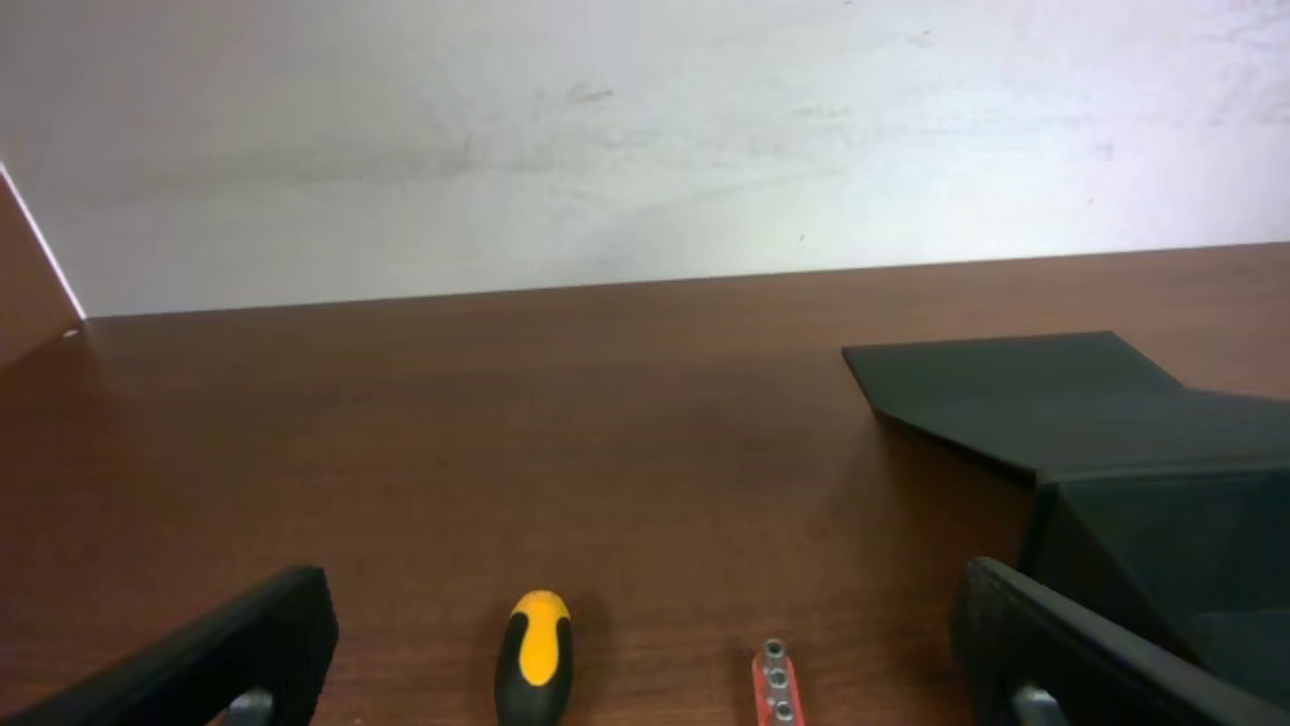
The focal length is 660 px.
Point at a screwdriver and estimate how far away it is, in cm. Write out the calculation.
Pixel: (535, 662)
Edges: (498, 658), (571, 658)
Apparent size = 571 - 498 = 73 px
Physical size ≈ 2.7 cm
Depth = focal length · physical size / apparent size = 660 · 2.7 / 73 = 24.4 cm
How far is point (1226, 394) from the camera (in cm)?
40.3
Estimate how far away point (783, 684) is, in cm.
24.1
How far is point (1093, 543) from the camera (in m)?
0.226
